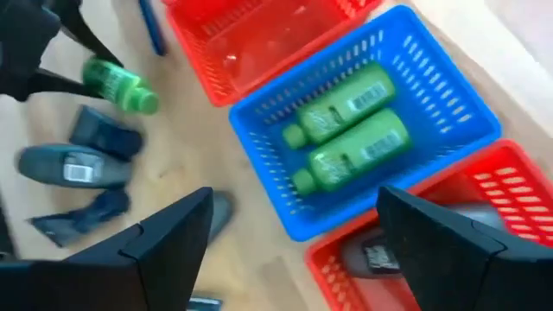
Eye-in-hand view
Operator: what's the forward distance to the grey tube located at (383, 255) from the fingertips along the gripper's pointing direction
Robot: I'd say 6.8 centimeters.
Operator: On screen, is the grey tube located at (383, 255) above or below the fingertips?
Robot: The grey tube located at (383, 255) appears below the fingertips in the camera image.
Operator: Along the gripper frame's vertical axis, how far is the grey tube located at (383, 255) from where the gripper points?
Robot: Go 8.3 centimeters down.
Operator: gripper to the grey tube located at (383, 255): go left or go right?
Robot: I'm going with right.
